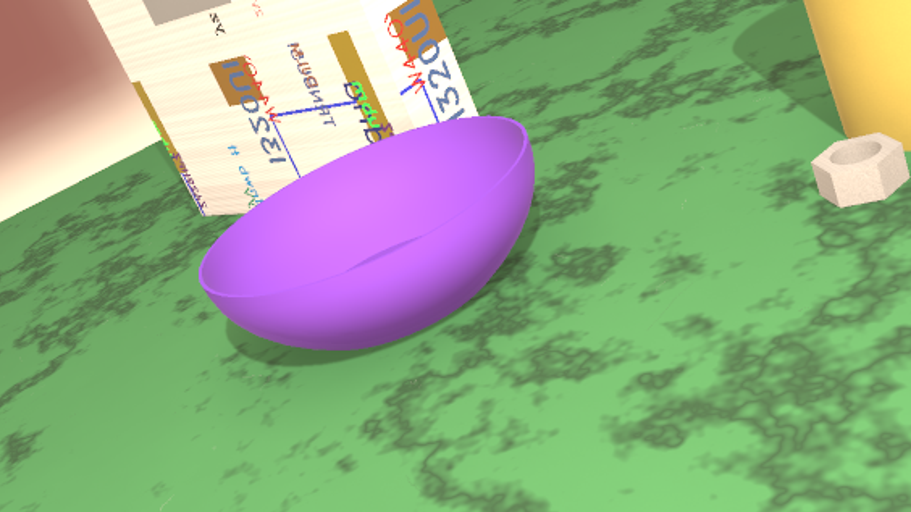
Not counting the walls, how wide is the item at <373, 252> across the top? about 5.7 in
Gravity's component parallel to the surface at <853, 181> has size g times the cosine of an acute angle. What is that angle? about 0 deg
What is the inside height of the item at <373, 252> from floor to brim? about 1.7 in
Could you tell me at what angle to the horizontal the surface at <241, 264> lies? about 70 deg
